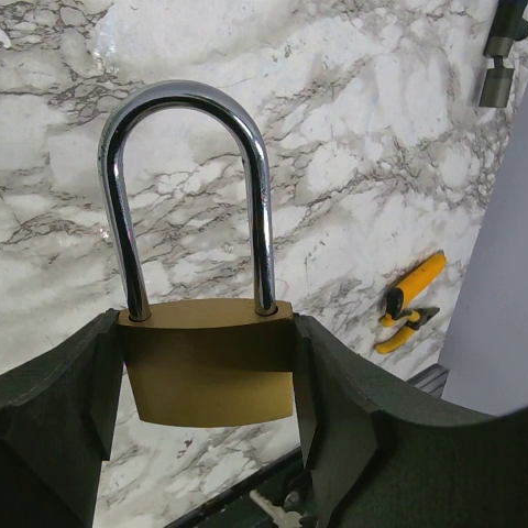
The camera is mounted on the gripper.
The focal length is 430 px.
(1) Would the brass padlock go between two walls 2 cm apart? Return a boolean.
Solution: False
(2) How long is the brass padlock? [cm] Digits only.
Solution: 11.2
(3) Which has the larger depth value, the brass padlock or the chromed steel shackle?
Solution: brass padlock
